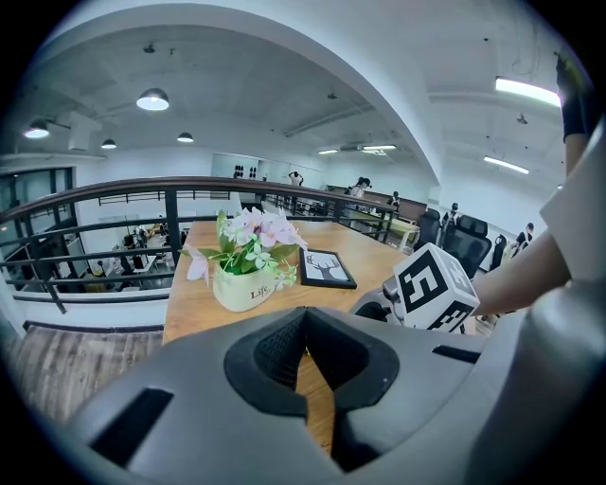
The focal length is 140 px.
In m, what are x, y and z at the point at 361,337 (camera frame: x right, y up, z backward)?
(0.029, -0.048, -0.060)

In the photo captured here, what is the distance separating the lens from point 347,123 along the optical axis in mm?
3732

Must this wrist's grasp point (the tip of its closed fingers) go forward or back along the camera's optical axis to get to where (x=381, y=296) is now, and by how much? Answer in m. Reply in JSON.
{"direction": "forward", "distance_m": 0.084}

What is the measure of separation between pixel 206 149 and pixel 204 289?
6472 mm

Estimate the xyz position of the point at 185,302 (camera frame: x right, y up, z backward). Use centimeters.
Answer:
(-23.4, -12.2, -22.1)

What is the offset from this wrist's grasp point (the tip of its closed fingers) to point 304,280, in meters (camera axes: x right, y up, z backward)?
(-0.006, -0.051, -0.256)

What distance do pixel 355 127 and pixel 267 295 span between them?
18.175 feet

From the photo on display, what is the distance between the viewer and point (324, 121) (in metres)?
3.799

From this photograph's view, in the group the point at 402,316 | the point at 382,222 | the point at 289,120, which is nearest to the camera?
the point at 402,316

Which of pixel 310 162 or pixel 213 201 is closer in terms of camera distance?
pixel 213 201

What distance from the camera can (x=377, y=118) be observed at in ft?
9.892

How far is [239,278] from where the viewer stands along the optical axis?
22.4 centimetres

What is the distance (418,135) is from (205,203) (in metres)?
6.215

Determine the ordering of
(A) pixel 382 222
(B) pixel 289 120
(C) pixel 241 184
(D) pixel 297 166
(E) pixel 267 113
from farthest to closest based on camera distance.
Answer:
(D) pixel 297 166, (B) pixel 289 120, (E) pixel 267 113, (A) pixel 382 222, (C) pixel 241 184

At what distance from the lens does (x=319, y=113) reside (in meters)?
3.490

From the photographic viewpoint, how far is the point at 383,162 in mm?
5113

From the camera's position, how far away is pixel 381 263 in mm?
579

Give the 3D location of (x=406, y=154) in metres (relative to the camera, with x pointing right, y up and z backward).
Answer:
(4.075, 3.418, -4.430)

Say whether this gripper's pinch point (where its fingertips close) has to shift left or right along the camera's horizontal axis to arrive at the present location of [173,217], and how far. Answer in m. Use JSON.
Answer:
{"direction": "left", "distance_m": 0.750}

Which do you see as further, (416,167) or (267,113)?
(416,167)

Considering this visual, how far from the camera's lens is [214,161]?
15.852ft

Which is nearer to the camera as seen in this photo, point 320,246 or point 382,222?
point 320,246

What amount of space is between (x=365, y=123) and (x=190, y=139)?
576.1 centimetres

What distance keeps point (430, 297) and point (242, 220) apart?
261mm

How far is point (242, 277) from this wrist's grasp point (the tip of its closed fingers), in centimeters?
16.2

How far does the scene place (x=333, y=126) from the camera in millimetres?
4120

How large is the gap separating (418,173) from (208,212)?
7997 mm
